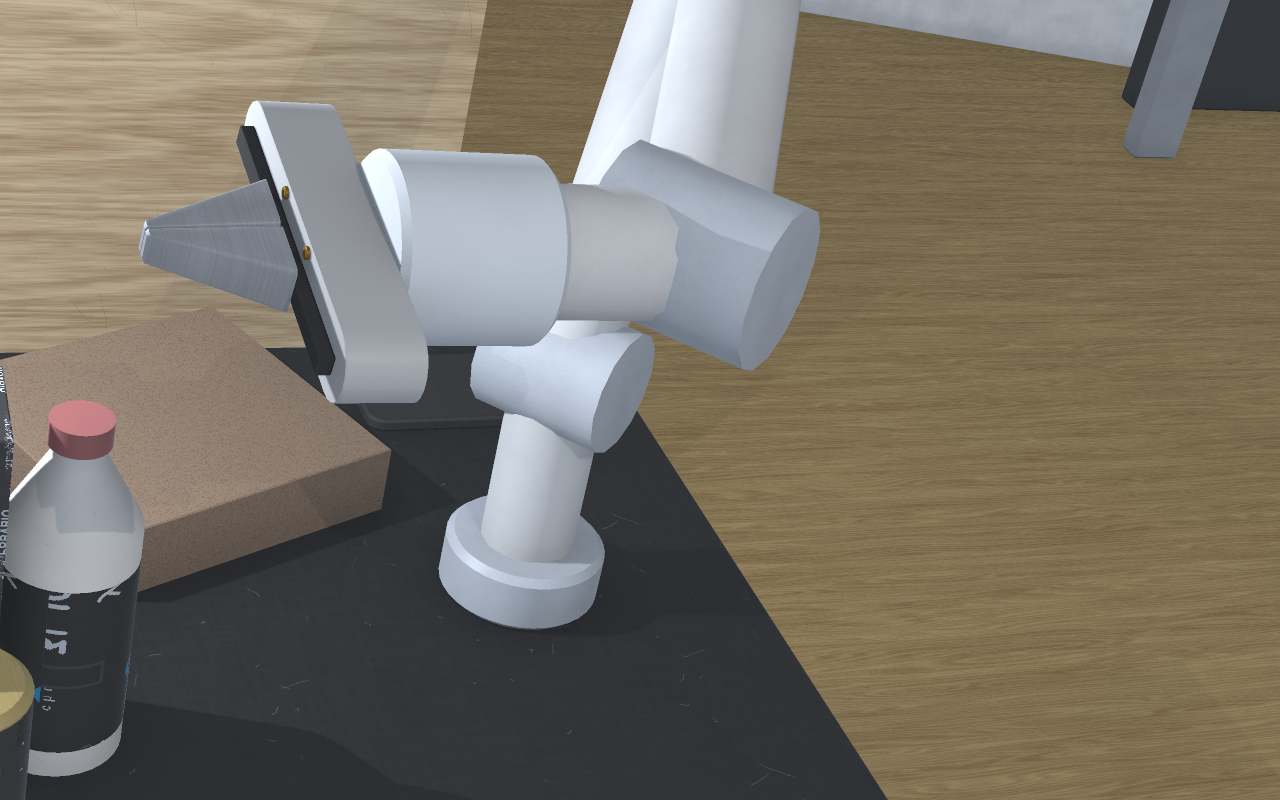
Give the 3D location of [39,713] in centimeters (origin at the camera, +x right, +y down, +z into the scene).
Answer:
(-28.5, 14.9, 112.9)

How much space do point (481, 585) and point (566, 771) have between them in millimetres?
132

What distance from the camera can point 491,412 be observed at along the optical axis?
59.00 inches

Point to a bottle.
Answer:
(73, 590)

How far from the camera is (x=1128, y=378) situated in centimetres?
305.2

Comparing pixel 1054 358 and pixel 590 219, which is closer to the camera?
pixel 590 219

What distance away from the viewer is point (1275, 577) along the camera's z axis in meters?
2.707

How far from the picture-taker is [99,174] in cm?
178.5

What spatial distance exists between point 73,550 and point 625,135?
35.5cm

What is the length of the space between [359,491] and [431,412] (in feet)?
0.404

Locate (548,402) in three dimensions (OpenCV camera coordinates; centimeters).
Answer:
(-4.8, 0.1, 125.7)

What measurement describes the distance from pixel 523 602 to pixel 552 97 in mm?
2197

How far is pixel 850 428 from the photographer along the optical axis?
9.190ft

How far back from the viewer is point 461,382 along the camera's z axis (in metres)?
1.522

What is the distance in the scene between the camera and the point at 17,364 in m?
1.372

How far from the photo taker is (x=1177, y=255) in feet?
11.176

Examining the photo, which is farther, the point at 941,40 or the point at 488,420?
the point at 941,40

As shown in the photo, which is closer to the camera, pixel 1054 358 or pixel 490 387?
pixel 490 387
